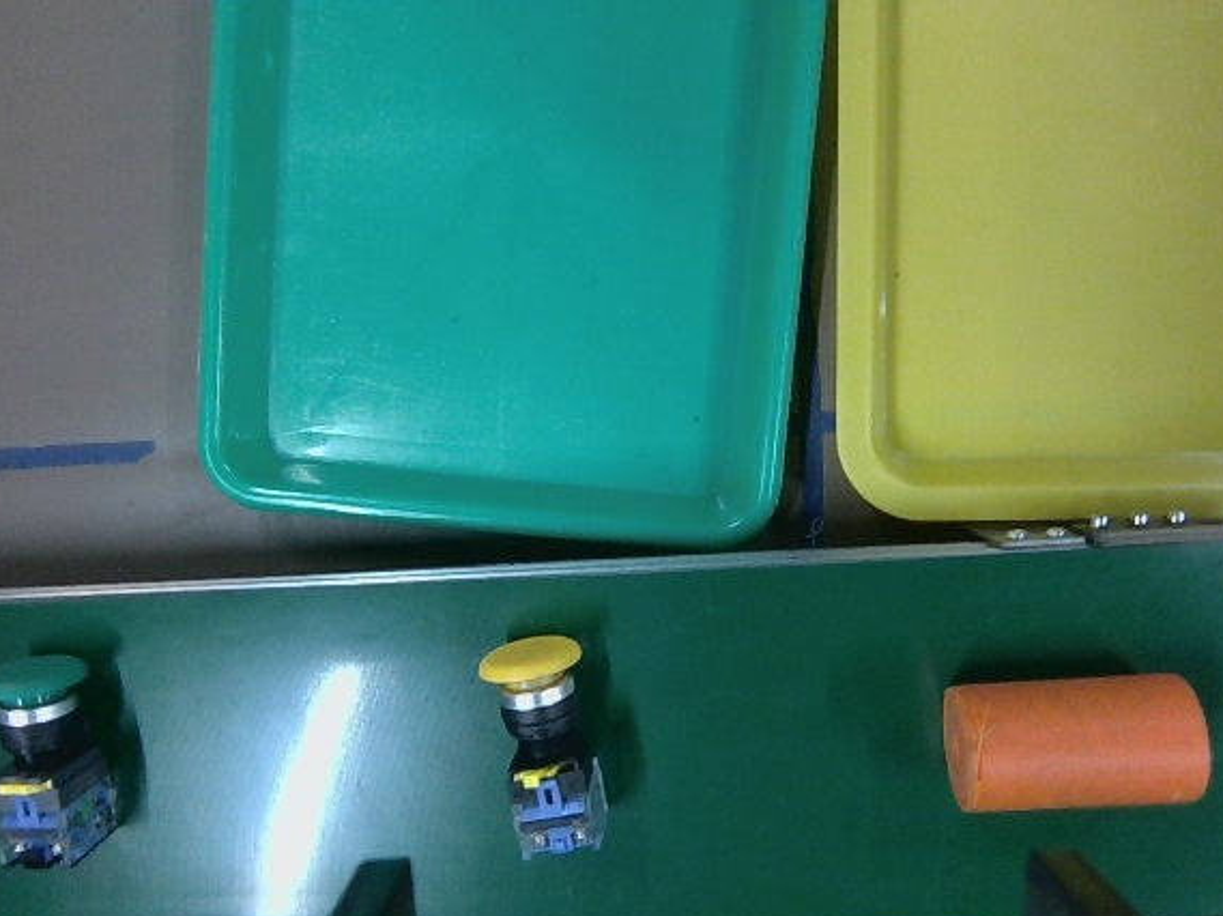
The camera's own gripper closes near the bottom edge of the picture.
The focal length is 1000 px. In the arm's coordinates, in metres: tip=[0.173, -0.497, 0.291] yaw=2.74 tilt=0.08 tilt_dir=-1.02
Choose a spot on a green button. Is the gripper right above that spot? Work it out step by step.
Green button: at (29, 682)
Going straight down, the gripper lands at: (708, 626)
Error right in the image ≈ -0.263 m
Error up in the image ≈ -0.016 m
Image right, in the arm's axes = (cos(yaw), sin(yaw)) = (cos(2.74), sin(2.74)) = (-0.920, 0.391)
Image up, in the arm's axes = (-sin(yaw), cos(yaw)) = (-0.391, -0.920)
Move = error right × image right + error up × image up = -0.263 × (-0.920, 0.391) + (-0.016) × (-0.391, -0.920) = (0.248, -0.088) m
Goal = tip + move = (0.173, -0.497) + (0.248, -0.088) = (0.421, -0.585) m
Length of the move = √(0.248² + (-0.088)²) = 0.263 m
Lined up (within 0.02 m)? 0.263 ≥ 0.02, so no
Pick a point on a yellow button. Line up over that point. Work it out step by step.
Yellow button: at (527, 661)
Going straight down, the gripper lands at: (708, 626)
Error right in the image ≈ -0.067 m
Error up in the image ≈ -0.009 m
Image right, in the arm's axes = (cos(yaw), sin(yaw)) = (cos(2.74), sin(2.74)) = (-0.920, 0.391)
Image up, in the arm's axes = (-sin(yaw), cos(yaw)) = (-0.391, -0.920)
Move = error right × image right + error up × image up = -0.067 × (-0.920, 0.391) + (-0.009) × (-0.391, -0.920) = (0.065, -0.018) m
Goal = tip + move = (0.173, -0.497) + (0.065, -0.018) = (0.238, -0.515) m
Length of the move = √(0.065² + (-0.018)²) = 0.067 m
Already lined up (within 0.02 m)? 0.067 ≥ 0.02, so no
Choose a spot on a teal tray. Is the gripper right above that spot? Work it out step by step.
Teal tray: at (508, 226)
Going straight down, the gripper lands at: (708, 626)
Error right in the image ≈ -0.084 m
Error up in the image ≈ 0.167 m
Image right, in the arm's axes = (cos(yaw), sin(yaw)) = (cos(2.74), sin(2.74)) = (-0.920, 0.391)
Image up, in the arm's axes = (-sin(yaw), cos(yaw)) = (-0.391, -0.920)
Move = error right × image right + error up × image up = -0.084 × (-0.920, 0.391) + 0.167 × (-0.391, -0.920) = (0.012, -0.186) m
Goal = tip + move = (0.173, -0.497) + (0.012, -0.186) = (0.185, -0.683) m
Length of the move = √(0.012² + (-0.186)²) = 0.186 m
Lined up (within 0.02 m)? 0.186 ≥ 0.02, so no
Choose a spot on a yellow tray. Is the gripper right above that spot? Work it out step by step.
Yellow tray: at (1080, 181)
Going straight down, the gripper lands at: (708, 626)
Error right in the image ≈ 0.159 m
Error up in the image ≈ 0.177 m
Image right, in the arm's axes = (cos(yaw), sin(yaw)) = (cos(2.74), sin(2.74)) = (-0.920, 0.391)
Image up, in the arm's axes = (-sin(yaw), cos(yaw)) = (-0.391, -0.920)
Move = error right × image right + error up × image up = 0.159 × (-0.920, 0.391) + 0.177 × (-0.391, -0.920) = (-0.215, -0.101) m
Goal = tip + move = (0.173, -0.497) + (-0.215, -0.101) = (-0.042, -0.598) m
Length of the move = √((-0.215)² + (-0.101)²) = 0.238 m
Lined up (within 0.02 m)? 0.238 ≥ 0.02, so no
